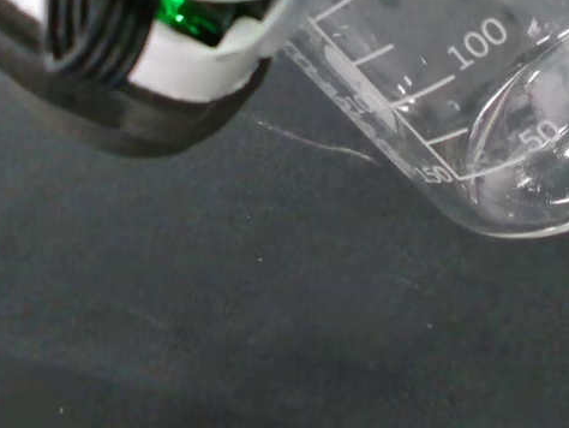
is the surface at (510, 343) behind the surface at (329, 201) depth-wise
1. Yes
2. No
2. No

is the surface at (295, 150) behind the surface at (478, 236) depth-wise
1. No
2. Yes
2. Yes

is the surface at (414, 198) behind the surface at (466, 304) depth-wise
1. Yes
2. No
1. Yes

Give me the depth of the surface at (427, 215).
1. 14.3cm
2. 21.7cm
2. 21.7cm

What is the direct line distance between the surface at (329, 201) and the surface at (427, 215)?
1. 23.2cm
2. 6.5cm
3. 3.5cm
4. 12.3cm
3. 3.5cm

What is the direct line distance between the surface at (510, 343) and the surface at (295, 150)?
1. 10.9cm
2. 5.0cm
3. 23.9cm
1. 10.9cm

